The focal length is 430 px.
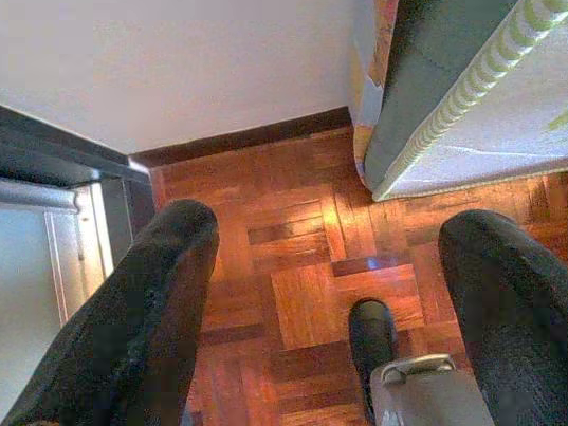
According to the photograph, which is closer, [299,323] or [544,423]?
[544,423]

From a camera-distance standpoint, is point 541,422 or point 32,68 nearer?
point 541,422

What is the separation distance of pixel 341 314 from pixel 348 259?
0.09m

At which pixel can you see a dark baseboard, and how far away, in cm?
(244, 137), 67.0 cm

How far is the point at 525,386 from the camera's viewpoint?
6.9 cm

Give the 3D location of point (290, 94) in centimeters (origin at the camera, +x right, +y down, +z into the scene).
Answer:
(0.8, -14.8, 53.9)

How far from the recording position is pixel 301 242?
70.0cm

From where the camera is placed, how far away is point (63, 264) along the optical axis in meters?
0.61

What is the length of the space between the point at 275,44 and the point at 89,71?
0.17 metres

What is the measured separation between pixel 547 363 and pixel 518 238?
0.03 m

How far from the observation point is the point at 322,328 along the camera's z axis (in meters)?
0.69

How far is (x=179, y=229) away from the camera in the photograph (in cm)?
8.4

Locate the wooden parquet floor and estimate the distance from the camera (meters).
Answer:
(296, 207), 0.702 meters

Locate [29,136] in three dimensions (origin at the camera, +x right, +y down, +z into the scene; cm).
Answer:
(-27.1, -8.1, 46.7)

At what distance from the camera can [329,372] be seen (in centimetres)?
68.4

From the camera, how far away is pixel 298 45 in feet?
1.33

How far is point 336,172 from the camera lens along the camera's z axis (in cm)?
68.9

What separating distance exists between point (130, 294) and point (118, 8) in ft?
0.98

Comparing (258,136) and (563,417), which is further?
(258,136)
